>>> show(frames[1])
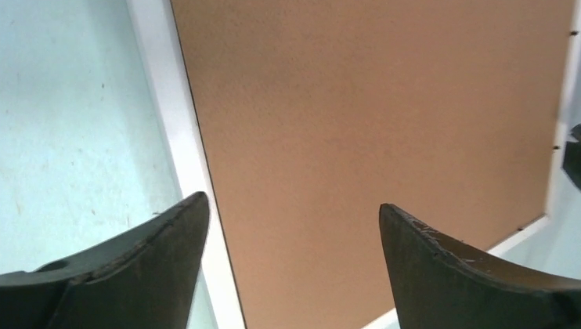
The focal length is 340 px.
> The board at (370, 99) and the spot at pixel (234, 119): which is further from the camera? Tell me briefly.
The board at (370, 99) is more distant.
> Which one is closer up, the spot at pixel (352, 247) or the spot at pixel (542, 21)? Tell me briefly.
Should be the spot at pixel (352, 247).
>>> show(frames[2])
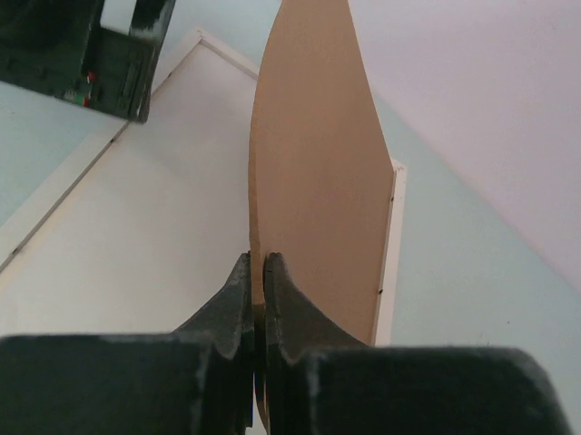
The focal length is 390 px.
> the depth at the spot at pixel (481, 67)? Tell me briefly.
0.570 m or so.
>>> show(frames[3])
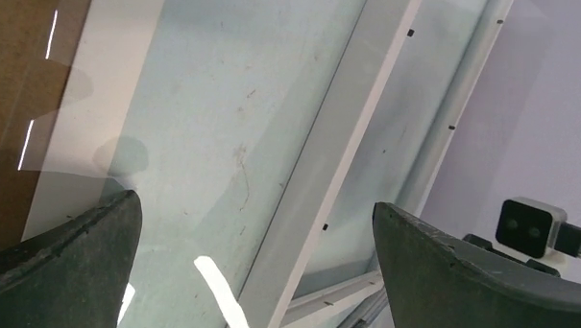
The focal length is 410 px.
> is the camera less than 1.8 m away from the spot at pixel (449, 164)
Yes
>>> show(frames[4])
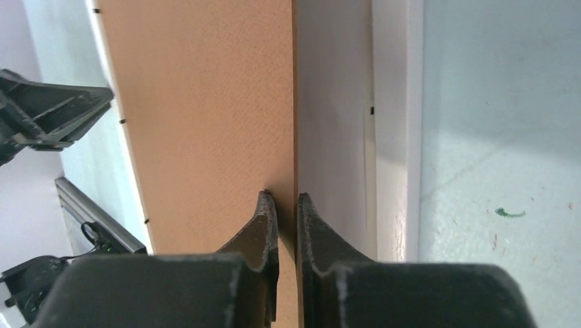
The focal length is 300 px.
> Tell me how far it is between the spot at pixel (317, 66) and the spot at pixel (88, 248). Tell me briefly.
I get 0.729 m.
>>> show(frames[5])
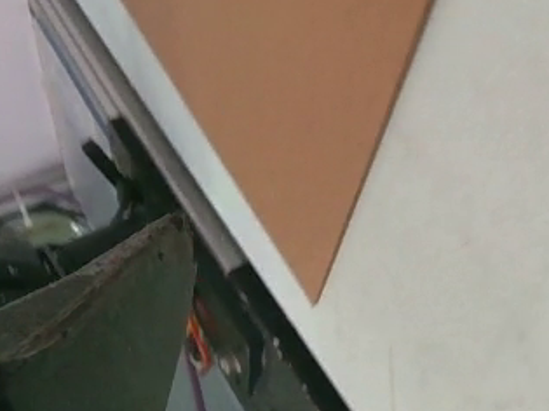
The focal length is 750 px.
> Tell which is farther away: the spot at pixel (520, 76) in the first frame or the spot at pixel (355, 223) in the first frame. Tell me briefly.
The spot at pixel (520, 76) in the first frame is further.
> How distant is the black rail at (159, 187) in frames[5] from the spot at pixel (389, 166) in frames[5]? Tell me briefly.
Roughly 0.266 m in a straight line.
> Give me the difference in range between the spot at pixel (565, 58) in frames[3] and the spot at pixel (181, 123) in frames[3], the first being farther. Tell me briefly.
The spot at pixel (565, 58) in frames[3] is farther by 0.529 m.
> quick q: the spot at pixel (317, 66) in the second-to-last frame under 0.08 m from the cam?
No
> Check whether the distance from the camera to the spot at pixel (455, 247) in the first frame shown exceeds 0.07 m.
Yes
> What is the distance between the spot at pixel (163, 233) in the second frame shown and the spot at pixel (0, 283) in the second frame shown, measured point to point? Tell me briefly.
That's roughly 0.127 m.
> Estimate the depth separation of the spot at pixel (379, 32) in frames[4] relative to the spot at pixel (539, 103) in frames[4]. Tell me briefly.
by 0.034 m
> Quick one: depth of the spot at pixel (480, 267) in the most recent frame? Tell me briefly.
Roughly 0.211 m from the viewpoint.
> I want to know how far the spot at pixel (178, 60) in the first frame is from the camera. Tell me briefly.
Maybe 0.198 m.
